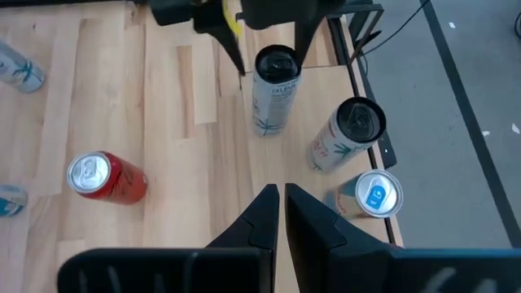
| depth to the white can located at (353, 129) | 0.29 m |
| depth to the blue-tab can located at (13, 194) | 0.42 m |
| width of the white can located at (353, 129) | 0.05 m |
